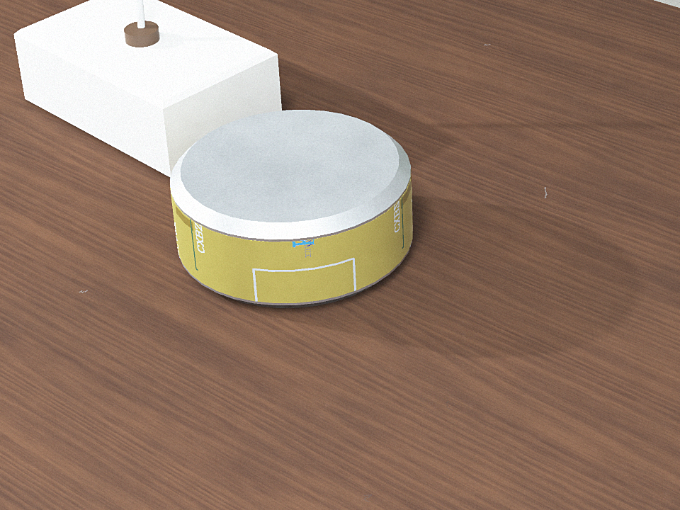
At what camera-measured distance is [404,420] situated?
0.529 meters

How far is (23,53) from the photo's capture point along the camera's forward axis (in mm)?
698

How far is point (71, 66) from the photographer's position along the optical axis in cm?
67.3

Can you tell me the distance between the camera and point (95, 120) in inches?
26.67

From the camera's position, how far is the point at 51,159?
67.4 centimetres

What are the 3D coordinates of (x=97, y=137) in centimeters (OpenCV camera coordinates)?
(-9.8, -4.8, 68.2)

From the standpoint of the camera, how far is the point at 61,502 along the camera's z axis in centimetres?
50.5

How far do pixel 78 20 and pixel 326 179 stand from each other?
171mm

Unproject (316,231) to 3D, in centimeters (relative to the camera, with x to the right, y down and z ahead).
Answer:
(-0.8, -0.8, 56.2)

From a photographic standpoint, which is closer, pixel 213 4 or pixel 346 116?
pixel 346 116

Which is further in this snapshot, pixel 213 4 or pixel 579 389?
pixel 213 4

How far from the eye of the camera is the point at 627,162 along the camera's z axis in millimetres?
651

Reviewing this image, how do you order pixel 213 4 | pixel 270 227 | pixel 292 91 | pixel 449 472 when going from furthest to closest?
pixel 213 4
pixel 292 91
pixel 270 227
pixel 449 472

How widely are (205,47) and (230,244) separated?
5.26 inches

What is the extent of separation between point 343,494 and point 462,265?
125 millimetres

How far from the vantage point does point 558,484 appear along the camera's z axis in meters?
0.501

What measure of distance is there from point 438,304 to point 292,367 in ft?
0.193
